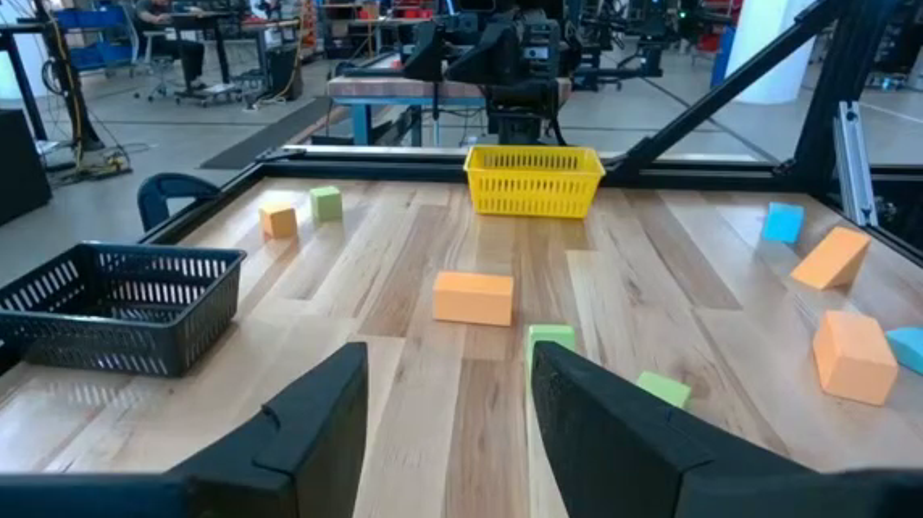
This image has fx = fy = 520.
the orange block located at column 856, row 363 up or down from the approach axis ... Down
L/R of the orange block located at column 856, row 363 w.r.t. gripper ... Right
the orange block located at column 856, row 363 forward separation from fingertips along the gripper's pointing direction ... 18.5 cm
